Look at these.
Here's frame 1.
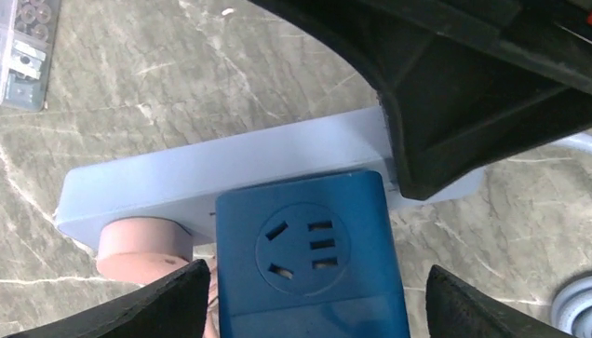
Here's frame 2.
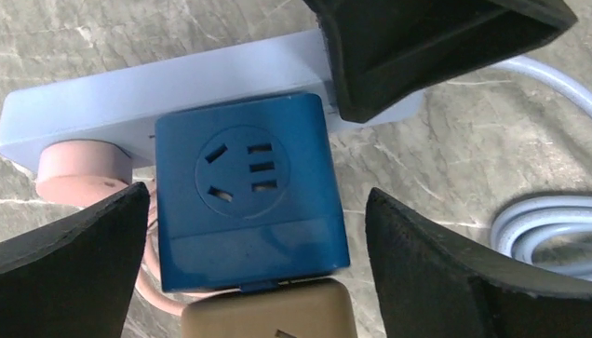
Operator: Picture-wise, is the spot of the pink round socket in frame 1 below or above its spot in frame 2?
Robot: below
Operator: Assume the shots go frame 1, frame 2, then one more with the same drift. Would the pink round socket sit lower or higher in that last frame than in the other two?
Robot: higher
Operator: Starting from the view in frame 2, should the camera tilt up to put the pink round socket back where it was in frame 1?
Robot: yes
